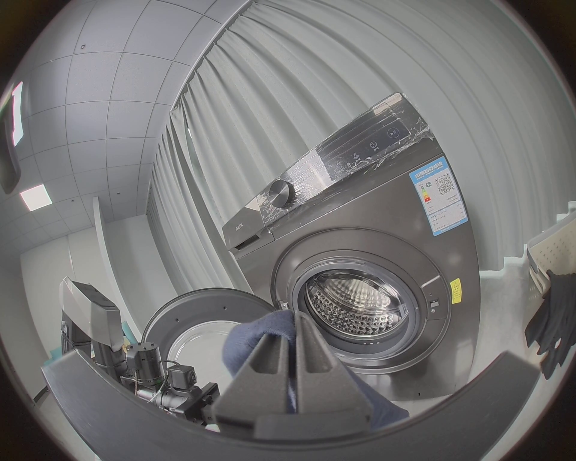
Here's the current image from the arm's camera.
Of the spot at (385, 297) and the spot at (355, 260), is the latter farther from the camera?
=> no
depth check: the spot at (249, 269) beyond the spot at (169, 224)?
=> no
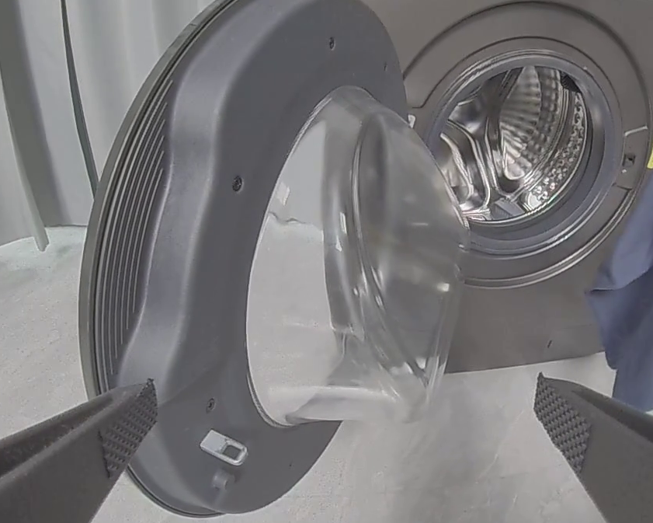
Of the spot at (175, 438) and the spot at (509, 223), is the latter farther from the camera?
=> yes
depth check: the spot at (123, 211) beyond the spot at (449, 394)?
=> no
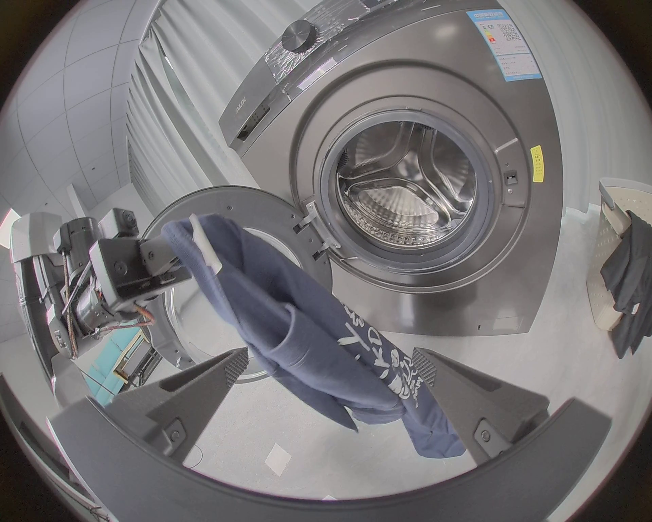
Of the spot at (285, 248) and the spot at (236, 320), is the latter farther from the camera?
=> no
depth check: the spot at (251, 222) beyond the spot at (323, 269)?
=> no
